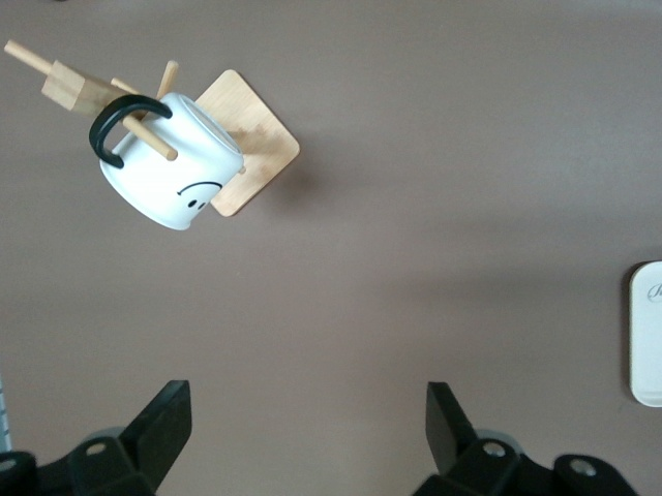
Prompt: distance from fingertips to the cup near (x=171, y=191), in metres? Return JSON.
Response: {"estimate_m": 0.234}

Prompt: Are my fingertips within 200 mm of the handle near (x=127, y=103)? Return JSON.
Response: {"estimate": false}

